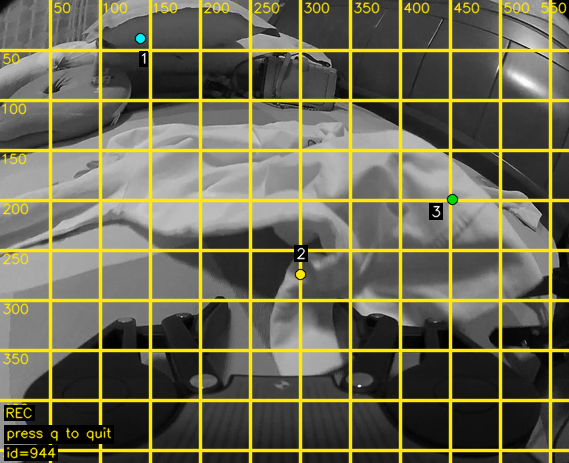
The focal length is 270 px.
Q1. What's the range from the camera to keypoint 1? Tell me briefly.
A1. The depth of keypoint 1 is 38.1 centimeters.

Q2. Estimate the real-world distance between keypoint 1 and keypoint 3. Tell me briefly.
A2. The vector from keypoint 1 to keypoint 3 has a length of 62.2 centimeters.

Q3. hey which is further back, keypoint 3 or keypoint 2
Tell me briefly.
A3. Of keypoint 3 and keypoint 2, the more remote from the camera is keypoint 2.

